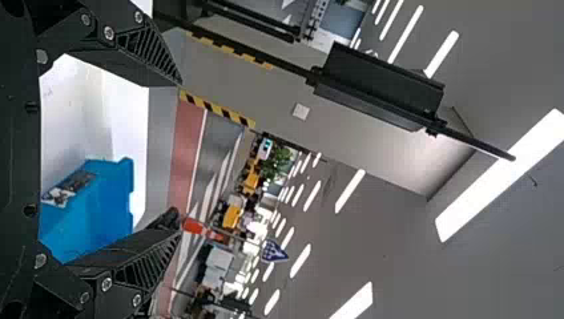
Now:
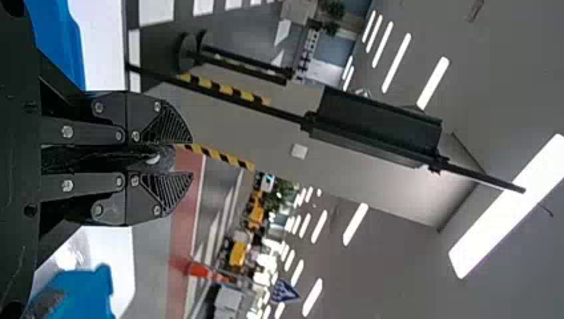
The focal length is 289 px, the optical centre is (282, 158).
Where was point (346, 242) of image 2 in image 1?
[337, 210]
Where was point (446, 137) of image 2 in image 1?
[446, 110]
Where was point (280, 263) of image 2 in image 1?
[270, 230]
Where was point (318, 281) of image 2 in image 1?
[307, 246]
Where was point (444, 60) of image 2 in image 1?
[454, 34]
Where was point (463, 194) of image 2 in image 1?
[456, 165]
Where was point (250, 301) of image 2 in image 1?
[240, 263]
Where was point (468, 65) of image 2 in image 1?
[477, 40]
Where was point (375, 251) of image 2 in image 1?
[365, 219]
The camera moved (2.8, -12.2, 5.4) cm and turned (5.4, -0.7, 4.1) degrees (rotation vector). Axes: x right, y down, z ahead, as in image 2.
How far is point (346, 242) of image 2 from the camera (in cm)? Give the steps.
Same point in image 1: (337, 210)
Lens distortion: small
Without the rotation = (337, 210) rotated by (-5.4, 0.7, -4.1) degrees = (347, 234)
Parallax in y = 234 − 242 = -8 px, too small to triangulate
Depth by eye ≈ 540.1 cm
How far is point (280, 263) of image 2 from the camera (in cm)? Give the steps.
Same point in image 1: (270, 230)
Lens distortion: small
Without the rotation = (270, 230) rotated by (-5.4, 0.7, -4.1) degrees = (280, 260)
Parallax in y = 260 − 263 = -3 px, too small to triangulate
Depth by eye ≈ 1014.0 cm
